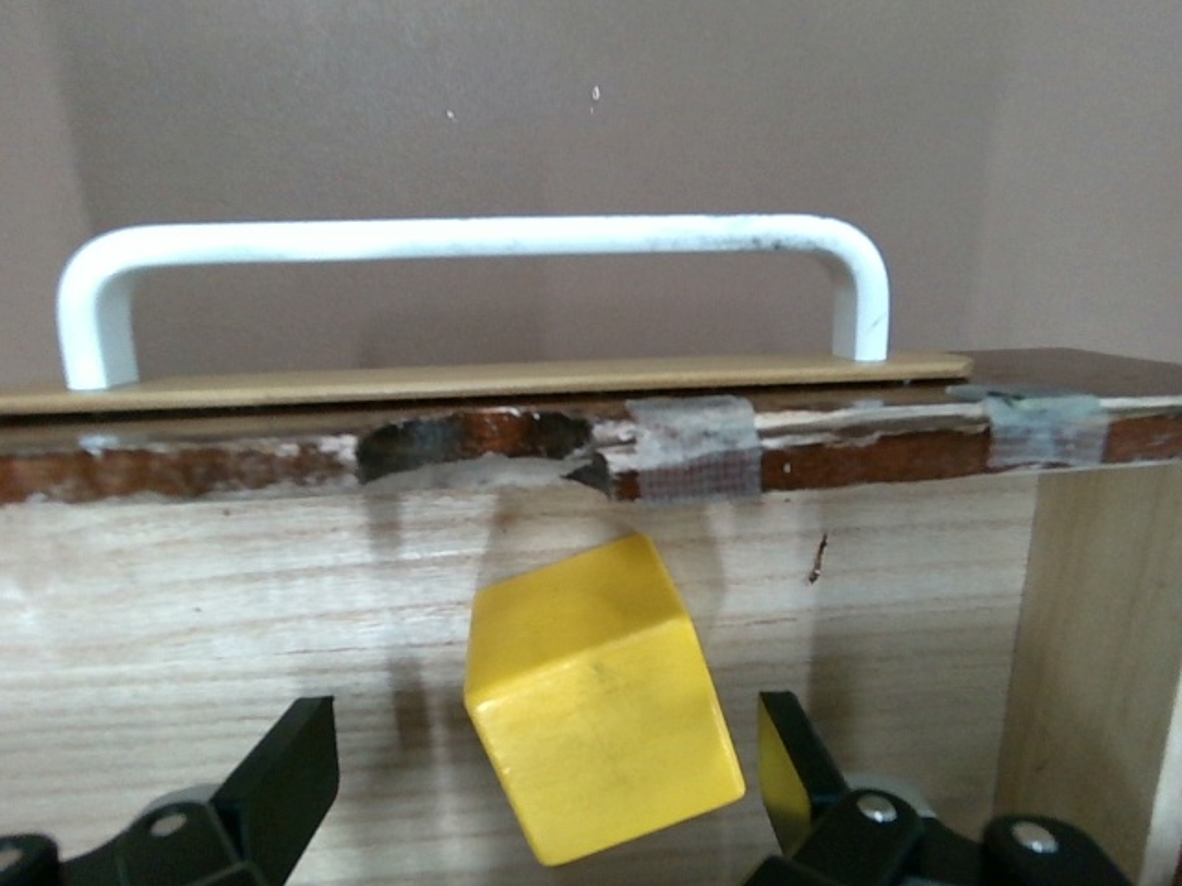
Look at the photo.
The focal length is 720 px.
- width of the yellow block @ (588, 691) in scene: 4.8 centimeters
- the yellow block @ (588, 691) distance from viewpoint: 14.3 centimeters
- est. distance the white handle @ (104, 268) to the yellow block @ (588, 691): 12.2 centimeters
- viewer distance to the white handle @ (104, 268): 13.2 centimeters
